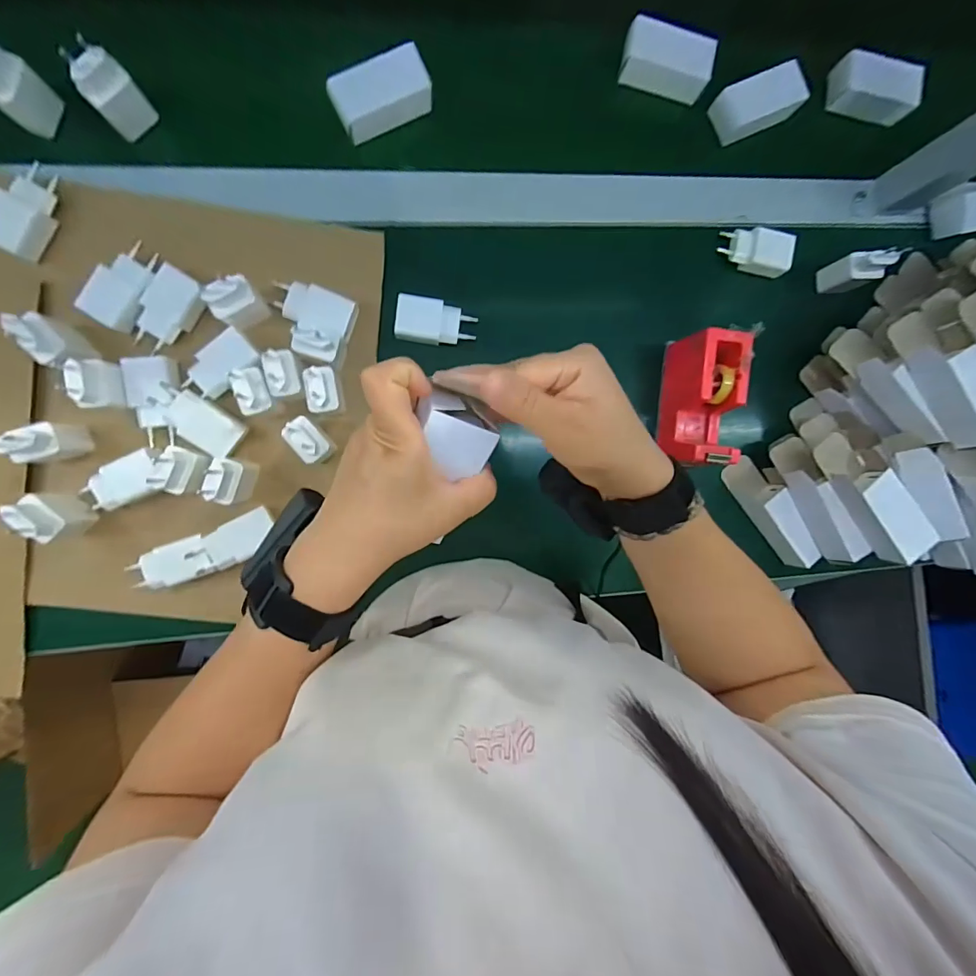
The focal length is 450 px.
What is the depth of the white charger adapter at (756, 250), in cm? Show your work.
Endpoints: (717, 248), (792, 263)
Actual size ~ 8.4 cm
Size in pixels = sqrt((792 - 717)**2 + (263 - 248)**2) = 76 px
Depth = focal length * actual size / size in pixels = 450 * 8.4 / 76 = 49.7 cm
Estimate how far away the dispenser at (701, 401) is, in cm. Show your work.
Endpoints: (712, 327), (694, 466)
Actual size ~ 14.4 cm
Size in pixels = sqrt((712 - 694)**2 + (466 - 327)**2) = 140 px
Depth = focal length * actual size / size in pixels = 450 * 14.4 / 140 = 46.3 cm
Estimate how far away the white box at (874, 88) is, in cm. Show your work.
Endpoints: (827, 76), (920, 101)
Actual size ~ 10.9 cm
Size in pixels = sqrt((920 - 827)**2 + (101 - 76)**2) = 96 px
Depth = focal length * actual size / size in pixels = 450 * 10.9 / 96 = 51.1 cm
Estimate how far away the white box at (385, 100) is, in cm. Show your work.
Endpoints: (336, 113), (428, 72)
Actual size ~ 9.8 cm
Size in pixels = sqrt((428 - 336)**2 + (113 - 72)**2) = 101 px
Depth = focal length * actual size / size in pixels = 450 * 9.8 / 101 = 43.7 cm
